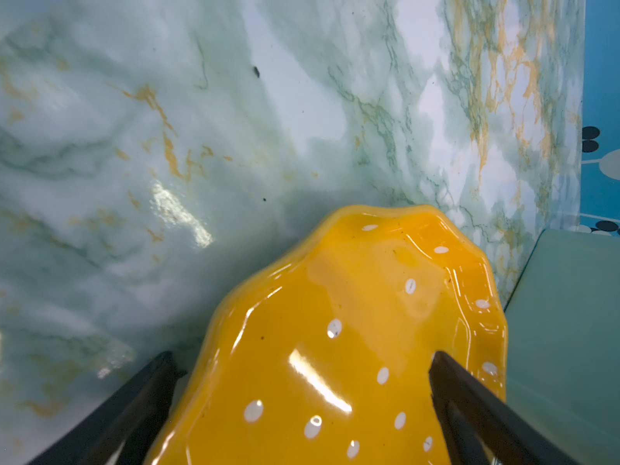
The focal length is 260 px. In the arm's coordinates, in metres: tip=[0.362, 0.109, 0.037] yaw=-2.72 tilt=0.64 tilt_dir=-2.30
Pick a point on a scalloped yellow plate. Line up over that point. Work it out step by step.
Scalloped yellow plate: at (310, 386)
Going straight down, the gripper lands at: (280, 344)
Offset right in the image ≈ 0.013 m
Offset up in the image ≈ -0.025 m
Image right, in the arm's axes = (cos(yaw), sin(yaw)) = (cos(-2.72), sin(-2.72)) = (-0.912, -0.409)
Image up, in the arm's axes = (-sin(yaw), cos(yaw)) = (0.409, -0.912)
Move = offset right × image right + offset up × image up = 0.013 × (-0.912, -0.409) + (-0.025) × (0.409, -0.912) = (-0.022, 0.017) m
New position = tip + move = (0.362, 0.109) + (-0.022, 0.017) = (0.340, 0.126) m
Distance to move = √((-0.022)² + 0.017²) = 0.028 m
Lined up before moving (within 0.02 m)? 0.028 ≥ 0.02, so no
